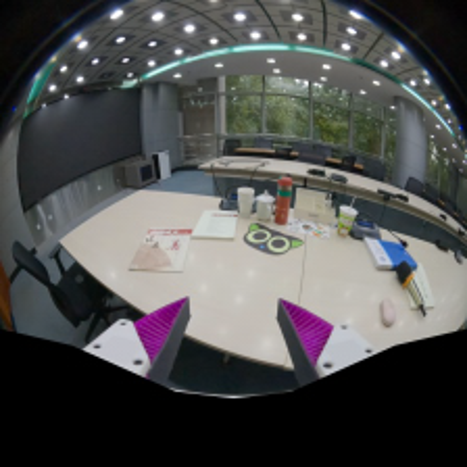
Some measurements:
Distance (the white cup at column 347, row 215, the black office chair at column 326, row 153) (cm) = 434.2
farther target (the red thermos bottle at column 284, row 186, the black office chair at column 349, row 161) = black office chair
